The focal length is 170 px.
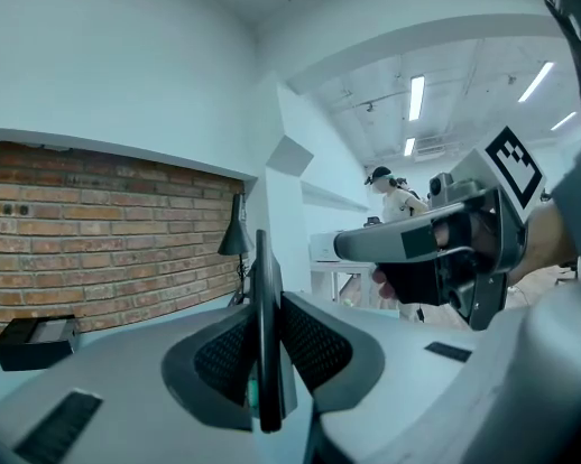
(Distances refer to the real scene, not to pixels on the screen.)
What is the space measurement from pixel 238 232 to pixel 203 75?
830 mm

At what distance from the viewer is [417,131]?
3.55 metres

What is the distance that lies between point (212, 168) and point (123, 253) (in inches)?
20.32

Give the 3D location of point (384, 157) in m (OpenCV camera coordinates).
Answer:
(3.200, -2.415, 5.038)

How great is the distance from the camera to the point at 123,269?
443 millimetres

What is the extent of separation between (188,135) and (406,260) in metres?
0.78

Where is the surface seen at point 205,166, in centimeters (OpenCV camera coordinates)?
(-37.2, -28.7, 65.1)

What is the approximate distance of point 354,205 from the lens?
3557 millimetres

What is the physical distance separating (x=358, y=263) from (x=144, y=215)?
1.37 meters

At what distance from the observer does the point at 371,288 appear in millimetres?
1264

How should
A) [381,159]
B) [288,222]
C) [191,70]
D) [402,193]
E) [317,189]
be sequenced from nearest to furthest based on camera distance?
[191,70], [288,222], [402,193], [317,189], [381,159]

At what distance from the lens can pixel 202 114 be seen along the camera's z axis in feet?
1.95

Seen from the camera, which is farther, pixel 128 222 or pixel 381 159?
pixel 381 159

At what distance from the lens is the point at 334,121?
9.115 feet

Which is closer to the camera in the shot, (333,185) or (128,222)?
(128,222)

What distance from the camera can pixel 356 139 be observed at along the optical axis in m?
3.64

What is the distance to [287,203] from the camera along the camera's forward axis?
104.8cm

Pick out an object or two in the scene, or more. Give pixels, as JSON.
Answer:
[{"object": "calculator", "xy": [449, 351]}]
